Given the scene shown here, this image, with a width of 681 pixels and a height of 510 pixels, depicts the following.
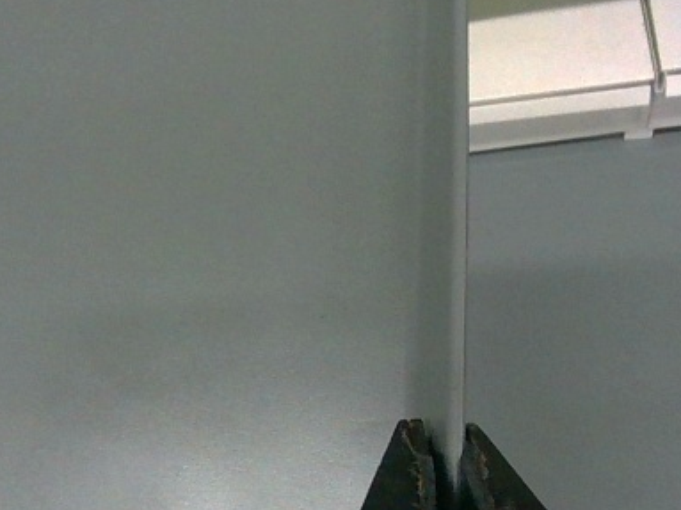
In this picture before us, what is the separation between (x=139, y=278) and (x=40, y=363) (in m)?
0.023

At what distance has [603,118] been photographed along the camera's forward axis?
984 mm

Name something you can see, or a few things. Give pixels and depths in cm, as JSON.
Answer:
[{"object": "tray", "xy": [104, 201], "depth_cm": 13.6}]

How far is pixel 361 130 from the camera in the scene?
0.428 feet

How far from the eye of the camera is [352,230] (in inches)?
4.84

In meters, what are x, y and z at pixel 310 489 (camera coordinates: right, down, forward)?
(-0.005, 0.036, 0.107)

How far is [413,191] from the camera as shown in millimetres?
123

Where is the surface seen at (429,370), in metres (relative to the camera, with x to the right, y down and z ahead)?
(0.013, 0.017, 0.104)

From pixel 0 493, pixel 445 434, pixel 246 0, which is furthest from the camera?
pixel 246 0

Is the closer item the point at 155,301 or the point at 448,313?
the point at 448,313

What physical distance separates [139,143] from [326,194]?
1.57 inches

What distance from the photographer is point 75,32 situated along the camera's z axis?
15.4 cm

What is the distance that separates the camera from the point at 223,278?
12.5 cm

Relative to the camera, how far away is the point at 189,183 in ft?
0.440

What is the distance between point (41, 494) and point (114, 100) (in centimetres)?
7.6

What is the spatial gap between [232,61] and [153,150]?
0.023m

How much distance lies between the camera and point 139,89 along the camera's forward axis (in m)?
0.145

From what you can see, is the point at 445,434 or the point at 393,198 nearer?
the point at 445,434
